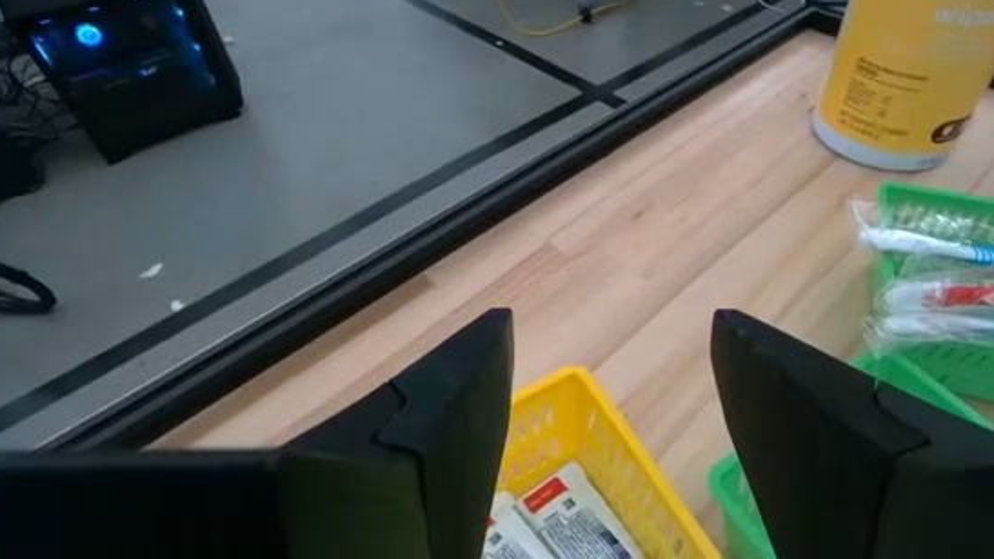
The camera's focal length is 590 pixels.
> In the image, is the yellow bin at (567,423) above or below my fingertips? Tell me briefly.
In the image, the yellow bin at (567,423) is below the fingertips.
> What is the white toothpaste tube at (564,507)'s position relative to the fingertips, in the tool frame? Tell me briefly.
Move the gripper 10 millimeters left, 150 millimeters down and 111 millimeters forward.
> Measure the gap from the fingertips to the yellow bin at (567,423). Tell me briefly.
My estimate: 177 millimeters.
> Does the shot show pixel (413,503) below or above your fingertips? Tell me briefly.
In the shot, pixel (413,503) is below the fingertips.
